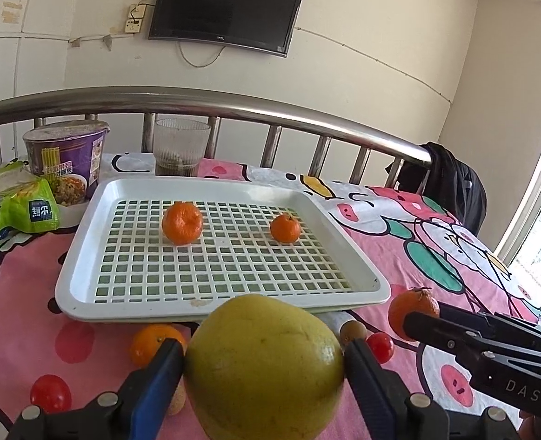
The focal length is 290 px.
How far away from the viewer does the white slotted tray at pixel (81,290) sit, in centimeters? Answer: 19.6 centimeters from the camera.
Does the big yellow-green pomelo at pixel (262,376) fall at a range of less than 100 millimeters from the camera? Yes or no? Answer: yes
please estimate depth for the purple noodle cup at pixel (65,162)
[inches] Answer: Depth: 11.6 inches.
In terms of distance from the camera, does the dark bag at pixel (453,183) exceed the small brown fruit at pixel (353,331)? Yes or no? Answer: yes
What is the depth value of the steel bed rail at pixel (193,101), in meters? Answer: Roughly 0.558 meters.
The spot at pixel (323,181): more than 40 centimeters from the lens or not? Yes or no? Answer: yes
